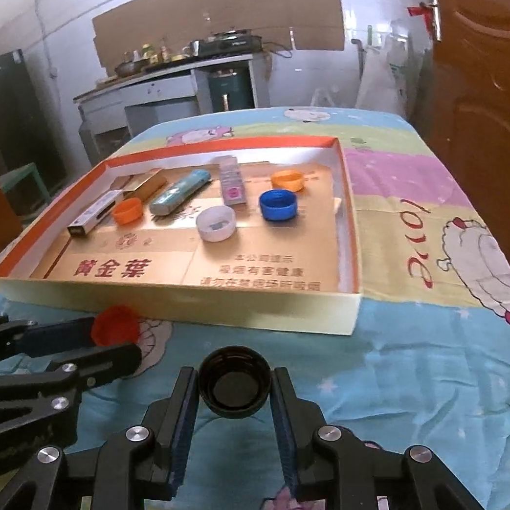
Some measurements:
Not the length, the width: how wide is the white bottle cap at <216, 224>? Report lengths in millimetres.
Probably around 30 mm.
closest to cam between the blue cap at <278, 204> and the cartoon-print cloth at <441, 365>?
The cartoon-print cloth is closer.
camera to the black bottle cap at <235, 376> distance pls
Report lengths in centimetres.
The black bottle cap at <235, 376> sits about 12.8 cm away.
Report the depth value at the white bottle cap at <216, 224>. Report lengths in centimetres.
That's 23.2 cm.
